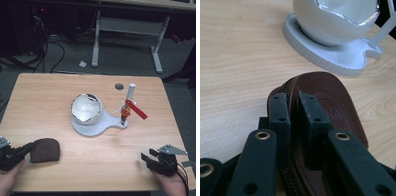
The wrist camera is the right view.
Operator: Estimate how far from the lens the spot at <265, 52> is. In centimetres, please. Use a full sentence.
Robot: In camera coordinates, the spot at <265, 52> has a depth of 24.2 cm.
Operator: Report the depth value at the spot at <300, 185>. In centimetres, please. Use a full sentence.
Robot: The spot at <300, 185> lies at roughly 9.0 cm from the camera.
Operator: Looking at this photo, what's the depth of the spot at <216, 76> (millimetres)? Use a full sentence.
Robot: The spot at <216, 76> has a depth from the camera of 175 mm.
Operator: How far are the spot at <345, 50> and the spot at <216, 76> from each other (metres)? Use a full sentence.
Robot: The direct distance between the spot at <345, 50> and the spot at <216, 76> works out to 0.249 m.
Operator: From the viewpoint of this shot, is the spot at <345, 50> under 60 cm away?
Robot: Yes
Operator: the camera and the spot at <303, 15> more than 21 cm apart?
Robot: Yes
